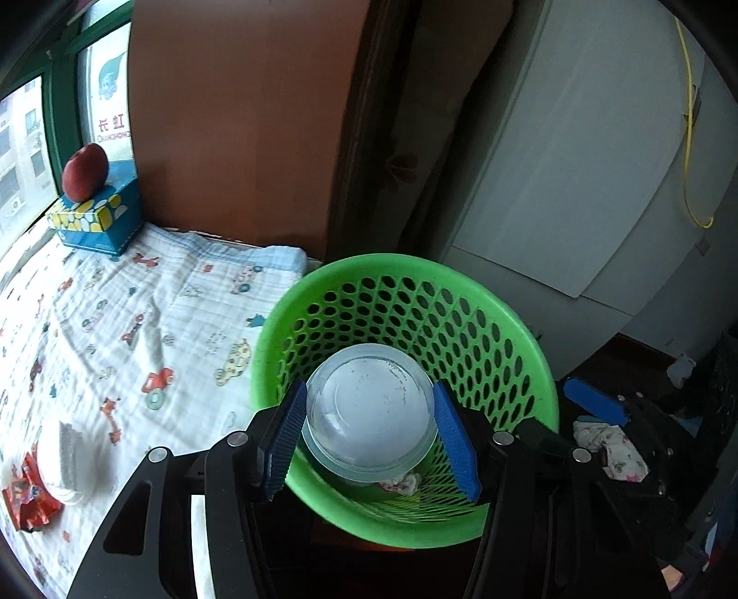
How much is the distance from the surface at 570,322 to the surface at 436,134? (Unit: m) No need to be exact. 0.60 m.
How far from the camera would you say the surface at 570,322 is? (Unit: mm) 647 mm.
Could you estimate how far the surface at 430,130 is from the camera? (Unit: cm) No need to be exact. 46 cm.
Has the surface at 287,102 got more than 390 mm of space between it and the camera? No.
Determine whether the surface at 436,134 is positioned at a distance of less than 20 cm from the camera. No.
